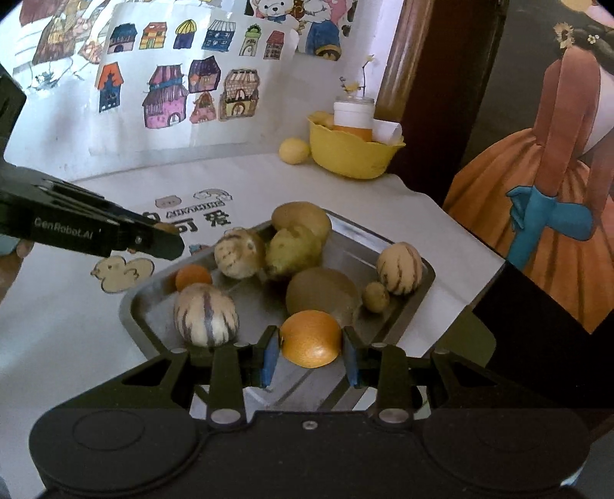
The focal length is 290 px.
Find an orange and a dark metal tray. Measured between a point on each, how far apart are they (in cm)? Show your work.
Orange: pixel (310, 335), depth: about 13.6 cm
Dark metal tray: pixel (352, 248), depth: about 36.8 cm
Difference across the image: about 7.8 cm
Depth difference = 36.8 - 13.6 = 23.2 cm
Straight-line distance = sqrt(difference across the image^2 + depth difference^2) = sqrt(7.8^2 + 23.2^2) = 24.5 cm
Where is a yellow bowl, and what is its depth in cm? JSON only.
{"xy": [342, 153], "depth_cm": 51.2}
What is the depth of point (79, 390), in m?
0.152
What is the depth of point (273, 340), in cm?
12.2
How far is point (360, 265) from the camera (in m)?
0.343
